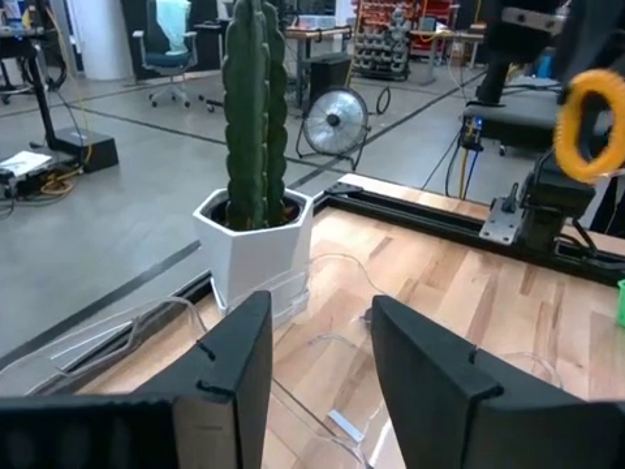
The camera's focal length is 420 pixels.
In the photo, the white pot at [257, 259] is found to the left of the gripper.
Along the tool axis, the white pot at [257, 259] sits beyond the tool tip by 34 cm.
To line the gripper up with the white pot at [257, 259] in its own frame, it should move 5 cm left and 13 cm down.
